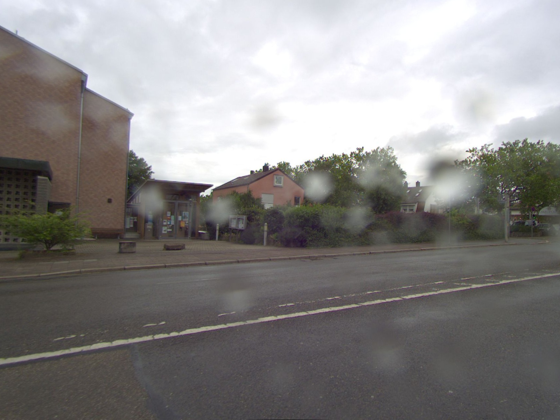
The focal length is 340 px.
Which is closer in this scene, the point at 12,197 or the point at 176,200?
the point at 12,197

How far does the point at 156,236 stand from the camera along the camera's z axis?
80.8ft

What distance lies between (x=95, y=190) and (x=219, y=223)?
8545 millimetres

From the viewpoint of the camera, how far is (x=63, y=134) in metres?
20.7

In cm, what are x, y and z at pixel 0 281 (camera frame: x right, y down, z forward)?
(-634, 157, 802)

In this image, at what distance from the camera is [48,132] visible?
20.3 meters

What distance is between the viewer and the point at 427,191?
64.8 metres

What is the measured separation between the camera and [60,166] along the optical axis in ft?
67.5

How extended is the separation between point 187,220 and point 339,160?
44360mm

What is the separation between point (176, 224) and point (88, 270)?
15721 mm

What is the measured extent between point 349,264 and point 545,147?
1850 inches

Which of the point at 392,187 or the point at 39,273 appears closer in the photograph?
the point at 39,273

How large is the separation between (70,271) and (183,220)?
56.4ft

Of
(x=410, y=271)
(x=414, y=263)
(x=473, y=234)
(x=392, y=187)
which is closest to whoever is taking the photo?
(x=410, y=271)

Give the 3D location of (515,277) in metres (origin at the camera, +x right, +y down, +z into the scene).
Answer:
(5.40, 1.50, 7.75)

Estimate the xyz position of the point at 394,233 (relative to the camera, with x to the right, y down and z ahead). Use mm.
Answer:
(6813, 1359, 20258)

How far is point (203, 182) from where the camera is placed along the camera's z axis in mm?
24996

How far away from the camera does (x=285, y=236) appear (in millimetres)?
17105

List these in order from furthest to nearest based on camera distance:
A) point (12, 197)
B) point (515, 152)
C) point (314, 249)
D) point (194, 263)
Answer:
point (515, 152), point (12, 197), point (314, 249), point (194, 263)

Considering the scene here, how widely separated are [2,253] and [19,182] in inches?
215

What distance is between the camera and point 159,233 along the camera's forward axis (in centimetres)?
2456

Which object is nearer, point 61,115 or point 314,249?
point 314,249

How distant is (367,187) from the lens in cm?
4222
